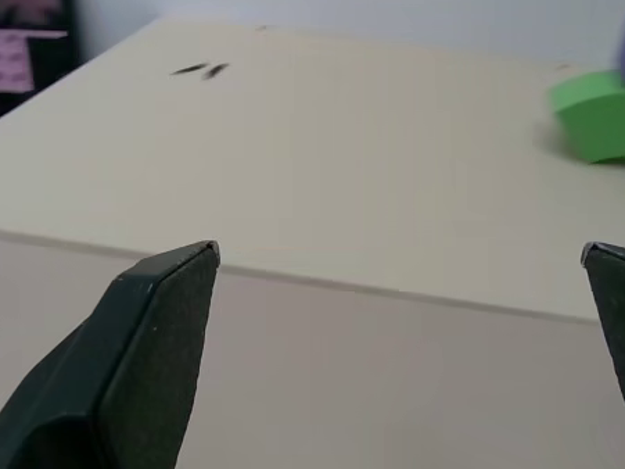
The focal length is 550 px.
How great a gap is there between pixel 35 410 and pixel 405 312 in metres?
0.20

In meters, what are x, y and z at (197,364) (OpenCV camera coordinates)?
(-0.019, 0.022, 0.094)

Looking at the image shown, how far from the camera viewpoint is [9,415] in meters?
0.06

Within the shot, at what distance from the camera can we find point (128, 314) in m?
0.07

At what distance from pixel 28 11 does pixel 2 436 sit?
0.67 metres

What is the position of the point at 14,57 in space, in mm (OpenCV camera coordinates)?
(-334, -199, 637)

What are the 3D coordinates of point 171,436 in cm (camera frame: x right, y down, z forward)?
(-2.0, 2.9, 7.9)

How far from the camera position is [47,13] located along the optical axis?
24.16 inches

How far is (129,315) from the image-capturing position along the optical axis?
7.1cm

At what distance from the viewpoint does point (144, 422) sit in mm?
70

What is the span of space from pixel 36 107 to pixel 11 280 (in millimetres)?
208

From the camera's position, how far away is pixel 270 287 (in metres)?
0.26

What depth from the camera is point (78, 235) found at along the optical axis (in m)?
0.29

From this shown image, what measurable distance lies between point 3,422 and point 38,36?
669mm

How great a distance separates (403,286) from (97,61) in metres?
0.38

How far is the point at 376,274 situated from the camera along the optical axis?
0.27 metres

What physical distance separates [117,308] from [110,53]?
0.51m

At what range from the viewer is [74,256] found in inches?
10.80
